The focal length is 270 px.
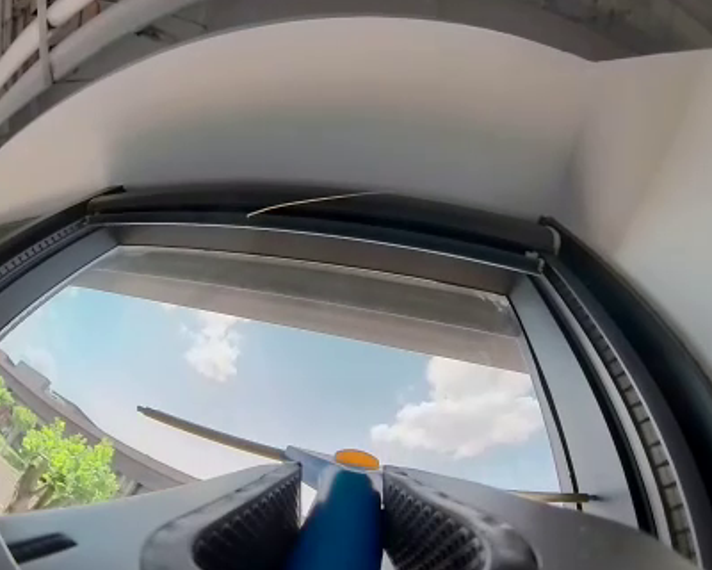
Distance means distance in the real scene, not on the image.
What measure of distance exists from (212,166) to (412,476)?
0.555m

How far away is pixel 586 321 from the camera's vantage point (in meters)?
0.204

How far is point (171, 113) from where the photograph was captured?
40.9 centimetres

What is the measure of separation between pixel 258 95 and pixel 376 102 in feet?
0.607

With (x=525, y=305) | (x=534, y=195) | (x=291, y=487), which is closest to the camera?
(x=291, y=487)

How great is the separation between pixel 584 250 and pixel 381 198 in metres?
0.261

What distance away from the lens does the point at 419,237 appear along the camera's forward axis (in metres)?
0.322

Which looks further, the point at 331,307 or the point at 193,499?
the point at 331,307

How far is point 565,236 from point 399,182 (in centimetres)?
25.3

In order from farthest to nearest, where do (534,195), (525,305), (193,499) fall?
(534,195) → (525,305) → (193,499)

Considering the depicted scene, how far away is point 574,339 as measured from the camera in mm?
210

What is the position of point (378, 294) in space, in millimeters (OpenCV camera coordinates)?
(35, 15, 422)

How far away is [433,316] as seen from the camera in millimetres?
399

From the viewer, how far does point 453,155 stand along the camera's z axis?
38.4 cm

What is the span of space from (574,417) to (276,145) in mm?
526

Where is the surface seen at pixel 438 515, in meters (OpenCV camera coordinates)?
(0.024, 0.062, 0.055)

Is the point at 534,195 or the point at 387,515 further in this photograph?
the point at 534,195

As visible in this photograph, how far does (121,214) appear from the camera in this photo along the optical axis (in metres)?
0.379

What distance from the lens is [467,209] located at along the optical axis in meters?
0.353

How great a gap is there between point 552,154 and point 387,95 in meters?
0.256

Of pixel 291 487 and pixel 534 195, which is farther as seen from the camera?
pixel 534 195

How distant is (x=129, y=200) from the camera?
1.286 feet

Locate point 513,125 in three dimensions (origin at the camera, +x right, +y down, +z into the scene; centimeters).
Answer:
(22.5, -23.7, 34.2)
